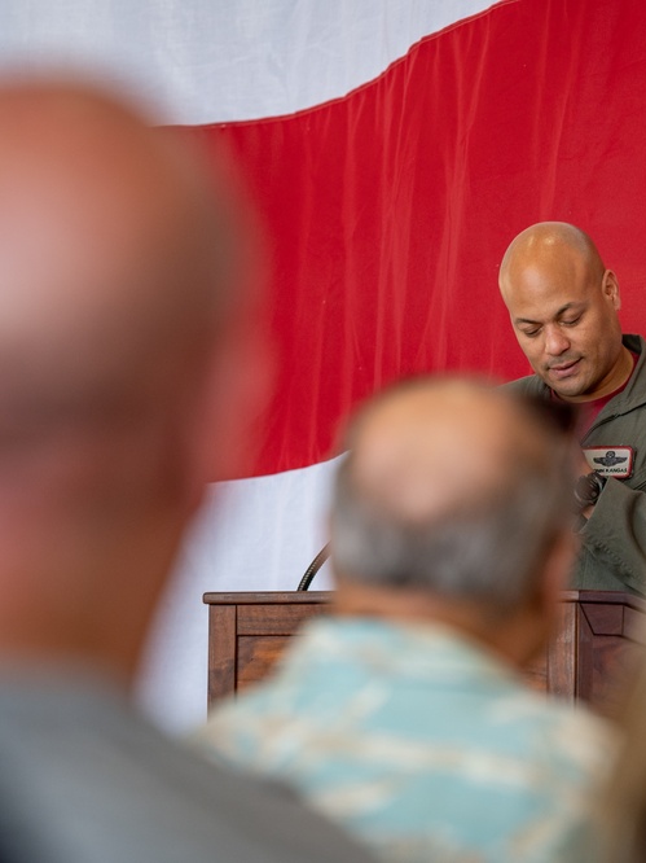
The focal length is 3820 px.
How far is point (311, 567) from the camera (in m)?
5.154
